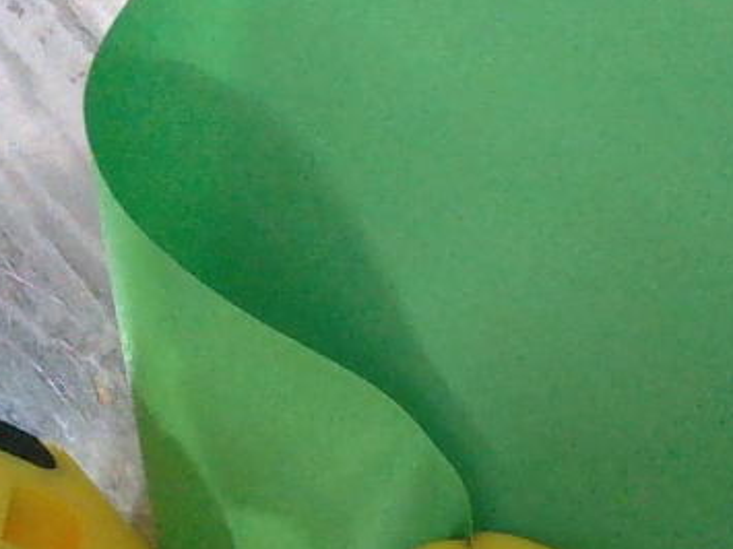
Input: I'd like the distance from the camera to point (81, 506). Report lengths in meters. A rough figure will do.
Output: 0.11 m
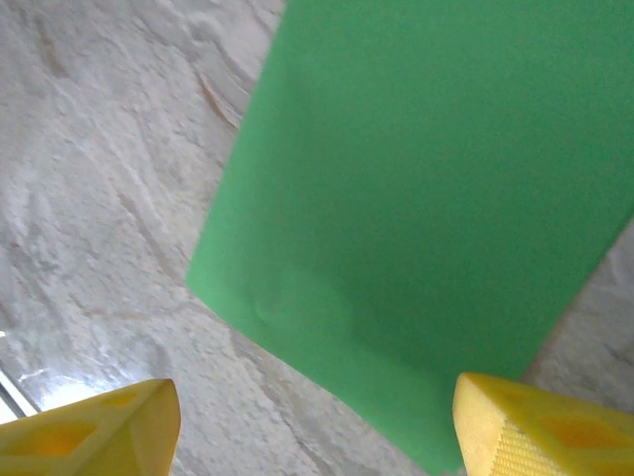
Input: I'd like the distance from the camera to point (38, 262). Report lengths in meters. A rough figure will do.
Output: 0.20 m
